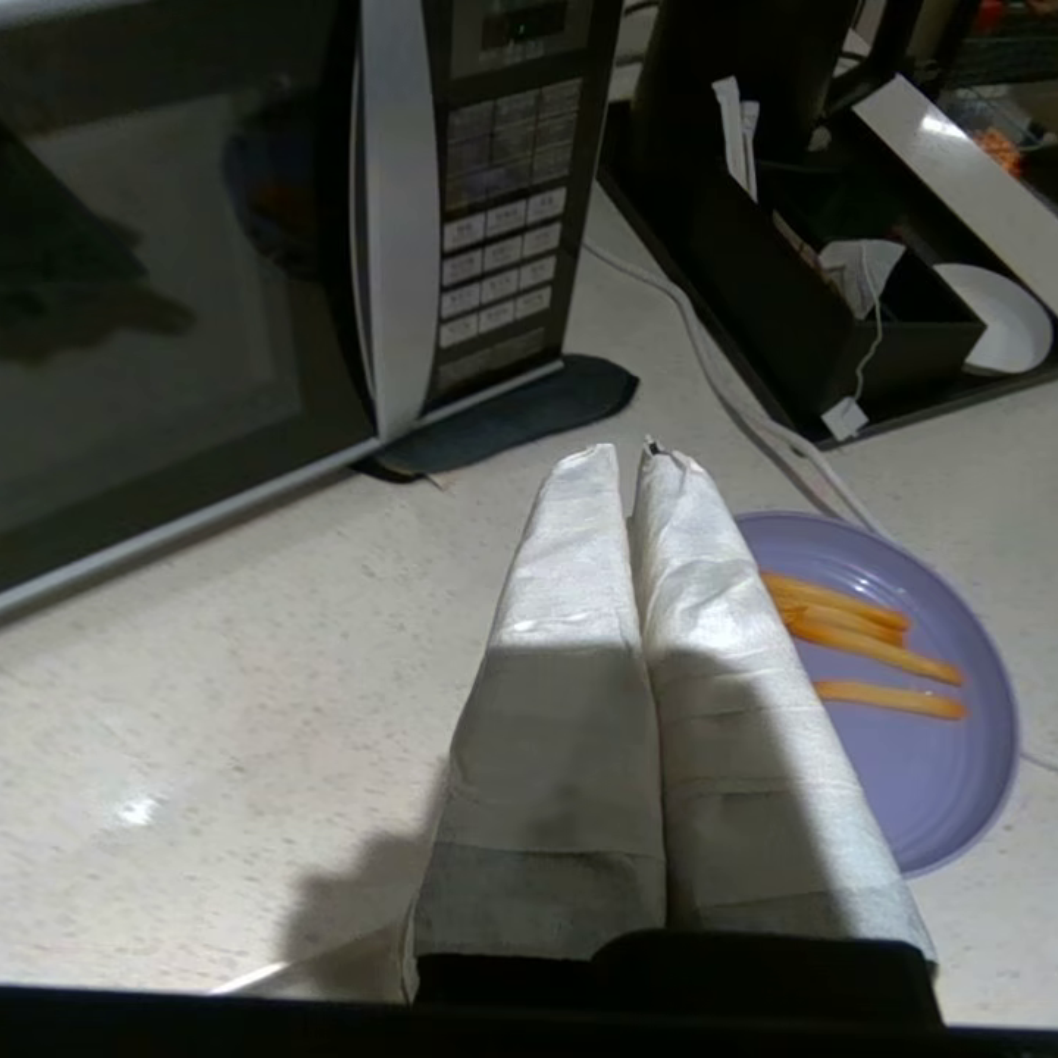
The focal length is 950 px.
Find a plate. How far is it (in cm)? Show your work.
Location: (1019, 328)
Opposite edges: (985, 269), (1017, 372)
Apparent size = √((1017 − 985)² + (372 − 269)²) = 108 px
Real size ≈ 7.4 cm
Depth = focal length × real size ÷ apparent size = 950 × 7.4 ÷ 108 = 65.1 cm
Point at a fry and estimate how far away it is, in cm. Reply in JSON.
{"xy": [920, 703], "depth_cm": 48.3}
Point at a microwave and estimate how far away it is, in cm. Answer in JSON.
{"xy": [52, 262], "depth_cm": 30.8}
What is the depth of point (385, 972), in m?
0.38
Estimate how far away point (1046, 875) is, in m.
0.45
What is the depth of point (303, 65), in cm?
30.6
